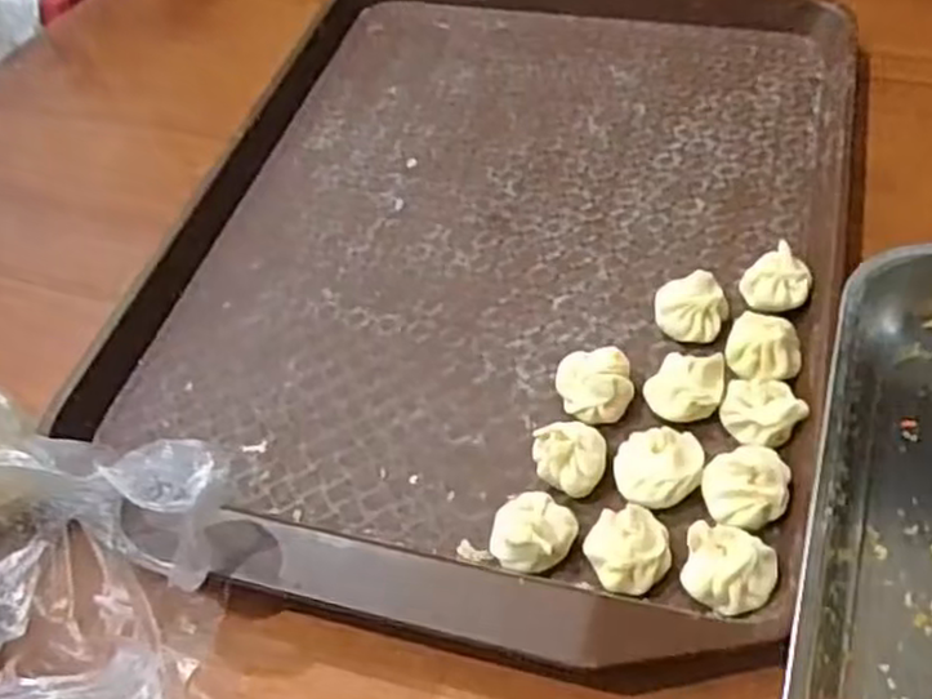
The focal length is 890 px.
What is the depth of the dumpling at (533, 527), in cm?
32.0
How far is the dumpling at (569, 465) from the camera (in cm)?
33.7
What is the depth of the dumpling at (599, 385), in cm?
35.5
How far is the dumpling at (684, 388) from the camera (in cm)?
35.0
